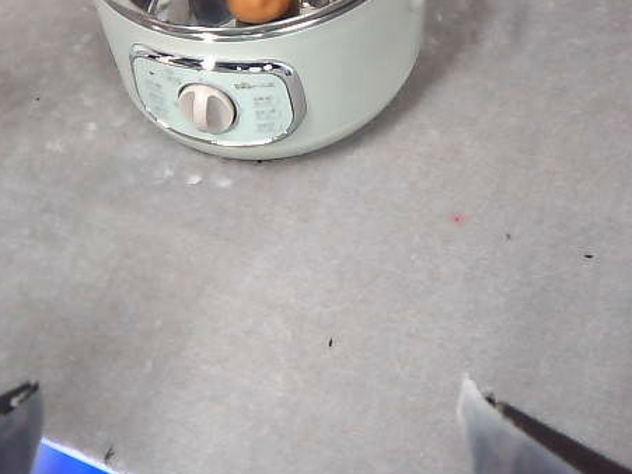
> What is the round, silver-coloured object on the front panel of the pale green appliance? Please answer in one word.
Knob
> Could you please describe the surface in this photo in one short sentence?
It is a flat, light grey surface with a few small dark specks and marks.
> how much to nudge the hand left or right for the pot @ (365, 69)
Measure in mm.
right by 70 millimetres
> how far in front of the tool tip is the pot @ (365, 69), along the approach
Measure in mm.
approx. 335 millimetres
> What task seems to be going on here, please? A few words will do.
Possibly putting food into or taking it out of a cooker
